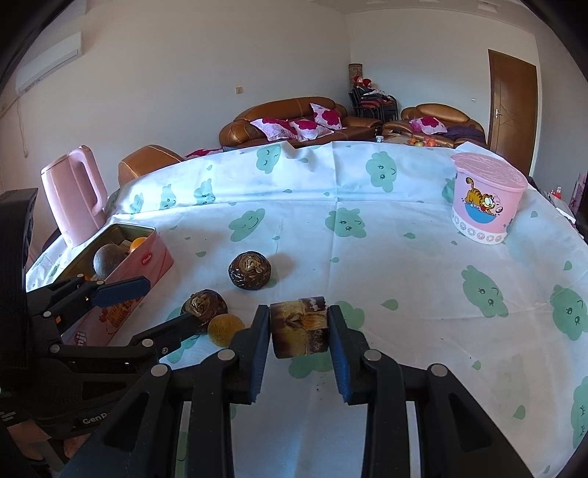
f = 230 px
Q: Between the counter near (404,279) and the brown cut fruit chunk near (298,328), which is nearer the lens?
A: brown cut fruit chunk
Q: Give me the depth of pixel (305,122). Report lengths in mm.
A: 2275
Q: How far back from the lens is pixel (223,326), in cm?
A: 14.5
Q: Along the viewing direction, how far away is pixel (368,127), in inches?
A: 103.7
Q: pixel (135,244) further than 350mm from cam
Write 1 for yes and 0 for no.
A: 0
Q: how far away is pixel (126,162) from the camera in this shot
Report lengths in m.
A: 0.979
